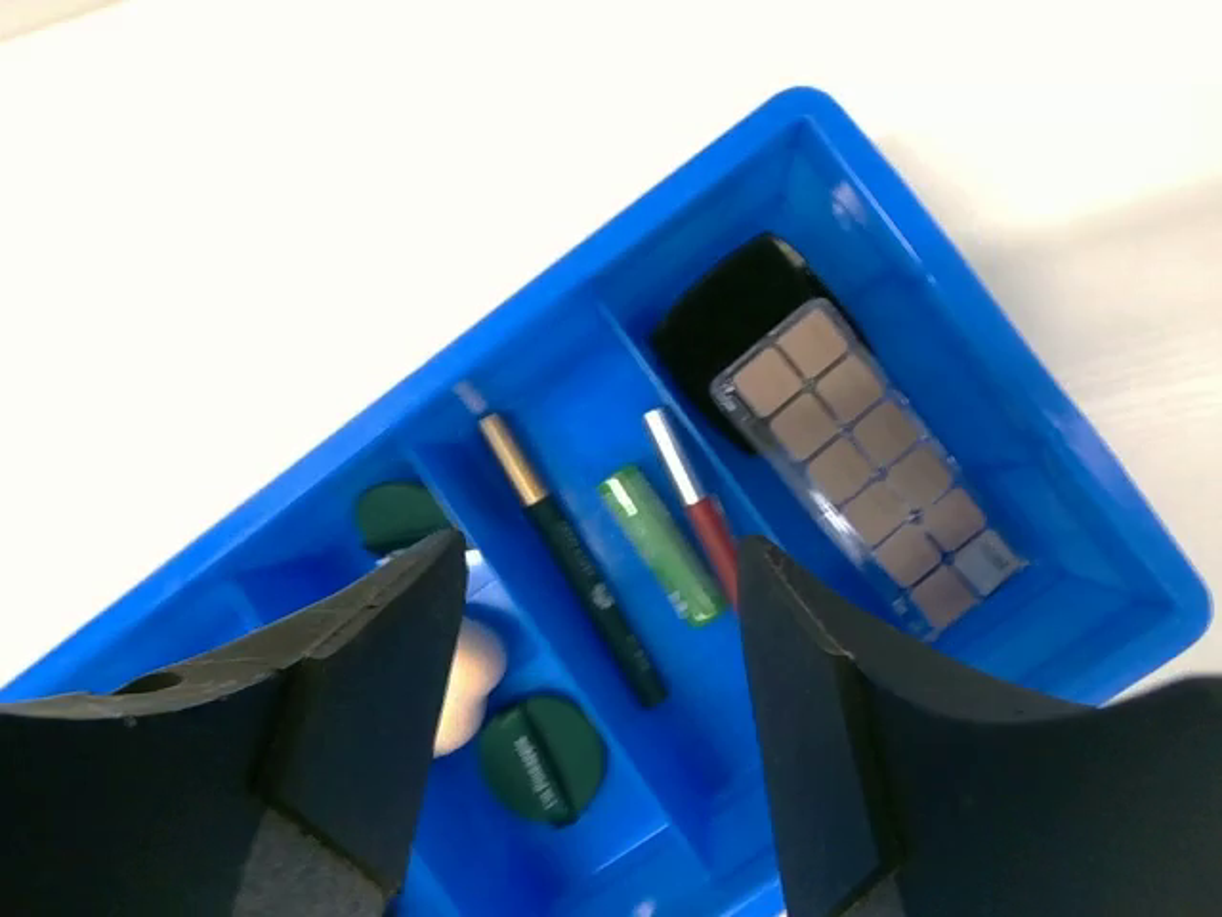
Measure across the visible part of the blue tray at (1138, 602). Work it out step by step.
Real size ≈ 18.9 cm
Edges: (406, 380), (774, 859)
Size in the image = √((774 - 406)² + (859 - 380)²) = 604 px
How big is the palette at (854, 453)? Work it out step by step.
Real size ≈ 12.7 cm
Edges: (763, 339), (976, 605)
Size in the image = √((976 - 763)² + (605 - 339)²) = 341 px
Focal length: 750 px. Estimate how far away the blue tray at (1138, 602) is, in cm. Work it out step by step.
Distance = focal length · real size / size in the image = 750 · 18.9 / 604 = 23.5 cm
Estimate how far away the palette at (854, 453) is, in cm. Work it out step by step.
Distance = focal length · real size / size in the image = 750 · 12.7 / 341 = 27.9 cm
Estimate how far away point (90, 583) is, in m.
0.332
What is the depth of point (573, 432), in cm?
30.6
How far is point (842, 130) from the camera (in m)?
0.218
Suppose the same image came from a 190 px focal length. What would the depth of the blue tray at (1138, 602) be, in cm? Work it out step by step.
Distance = focal length · real size / size in the image = 190 · 18.9 / 604 = 5.9 cm
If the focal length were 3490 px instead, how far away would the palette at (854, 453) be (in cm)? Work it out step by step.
Distance = focal length · real size / size in the image = 3490 · 12.7 / 341 = 130.0 cm
